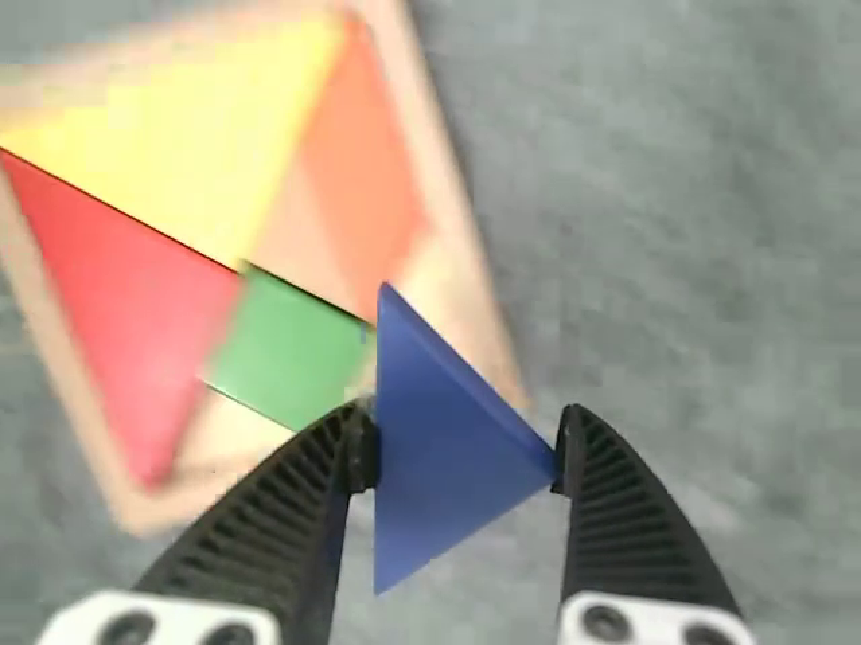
If the aim is to nudge the dark blue triangle so it ends up nearer the green square, should the gripper contact the dark blue triangle on its left or right side from the camera's perspective? right
Suppose a caption reads 'the dark blue triangle appears on the right side of the green square'. Is the caption correct? yes
